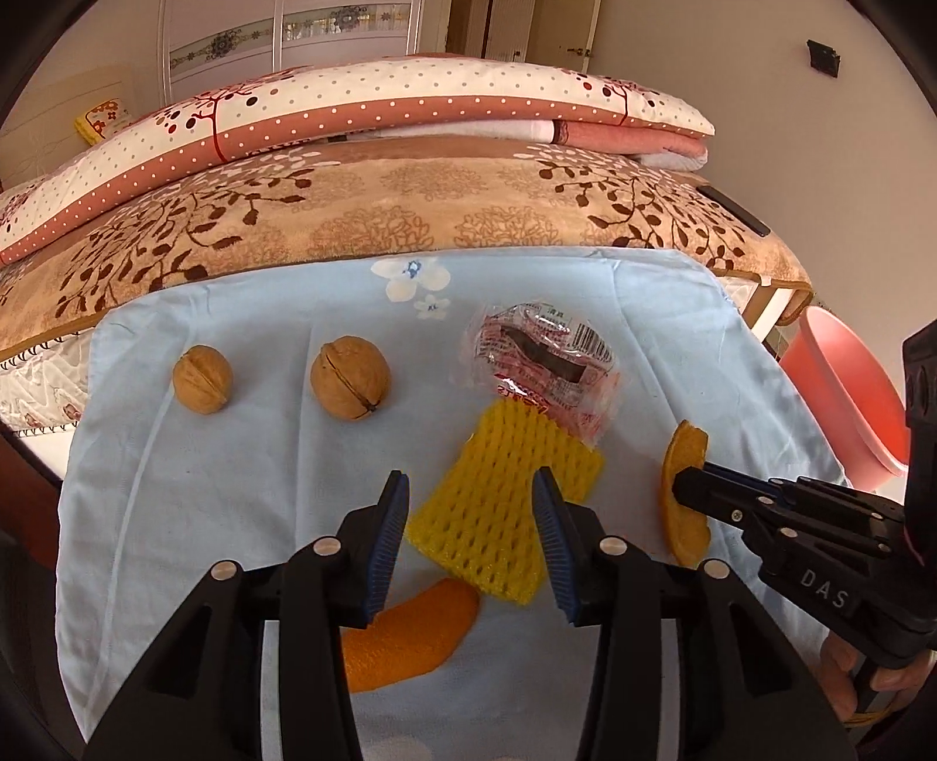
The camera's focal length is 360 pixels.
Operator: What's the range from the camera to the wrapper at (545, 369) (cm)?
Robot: About 17.3 cm
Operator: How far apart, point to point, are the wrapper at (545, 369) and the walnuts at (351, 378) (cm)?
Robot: About 9.1 cm
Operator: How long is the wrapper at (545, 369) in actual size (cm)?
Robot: About 7.9 cm
